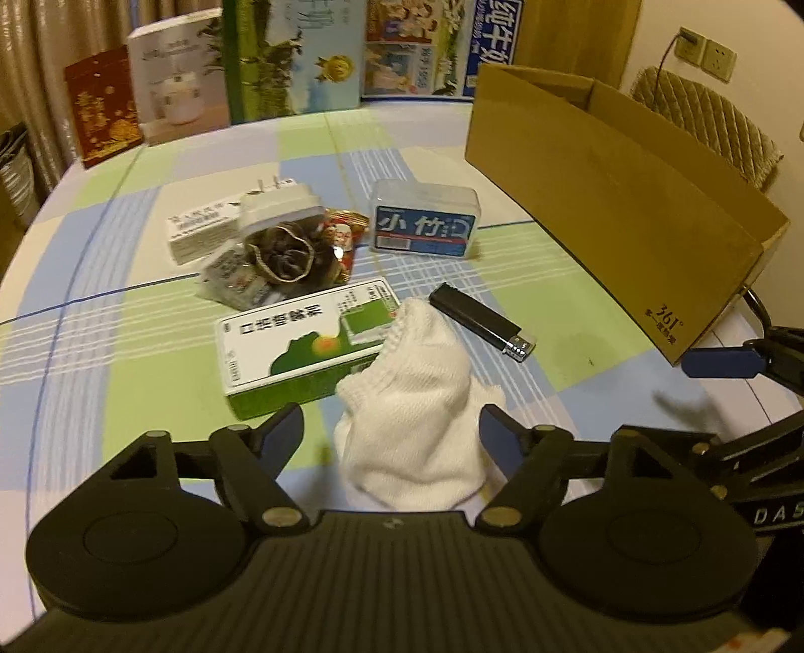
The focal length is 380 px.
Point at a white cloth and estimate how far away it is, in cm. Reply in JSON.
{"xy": [406, 434], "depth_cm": 15.5}
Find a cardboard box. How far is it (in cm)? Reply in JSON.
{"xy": [646, 207], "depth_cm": 22.9}
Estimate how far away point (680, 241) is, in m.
0.210
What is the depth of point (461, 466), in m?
0.168
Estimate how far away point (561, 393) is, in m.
0.229
